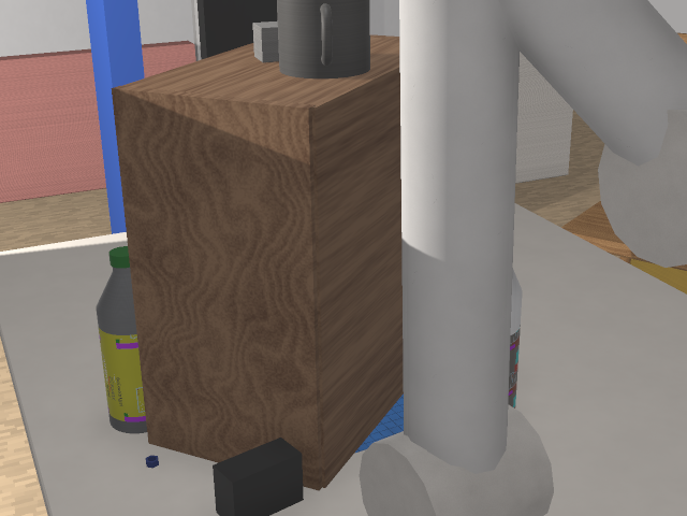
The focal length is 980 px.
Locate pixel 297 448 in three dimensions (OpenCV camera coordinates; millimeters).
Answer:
(-45, 189, 974)

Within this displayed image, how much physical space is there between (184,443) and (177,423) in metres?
0.02

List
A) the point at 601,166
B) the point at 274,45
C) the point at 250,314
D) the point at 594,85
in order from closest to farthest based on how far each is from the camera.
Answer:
the point at 594,85 → the point at 601,166 → the point at 250,314 → the point at 274,45

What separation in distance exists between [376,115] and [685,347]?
1.841ft

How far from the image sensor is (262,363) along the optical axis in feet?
3.14

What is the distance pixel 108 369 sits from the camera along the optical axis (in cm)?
106.5

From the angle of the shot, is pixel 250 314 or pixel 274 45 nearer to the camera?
pixel 250 314

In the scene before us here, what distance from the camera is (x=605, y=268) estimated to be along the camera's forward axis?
149.7 cm

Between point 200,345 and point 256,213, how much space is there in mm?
167

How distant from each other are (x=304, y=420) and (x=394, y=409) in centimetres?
19.3

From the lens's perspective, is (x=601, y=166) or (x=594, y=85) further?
(x=601, y=166)

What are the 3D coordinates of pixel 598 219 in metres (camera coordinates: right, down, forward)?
(0.592, -0.089, 2.283)

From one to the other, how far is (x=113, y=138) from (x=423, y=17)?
1922 mm

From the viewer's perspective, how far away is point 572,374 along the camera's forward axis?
1194 millimetres

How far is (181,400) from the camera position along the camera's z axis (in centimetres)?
102.1

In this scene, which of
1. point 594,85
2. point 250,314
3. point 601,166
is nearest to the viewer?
point 594,85

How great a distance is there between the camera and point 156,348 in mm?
1011

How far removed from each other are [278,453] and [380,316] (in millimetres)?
191

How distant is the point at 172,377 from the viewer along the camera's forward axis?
1016 millimetres

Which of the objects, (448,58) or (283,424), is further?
(283,424)

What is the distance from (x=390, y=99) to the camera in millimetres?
985

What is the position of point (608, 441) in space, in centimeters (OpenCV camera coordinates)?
(28.5, 19.7, 105.8)

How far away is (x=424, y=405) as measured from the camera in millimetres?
687
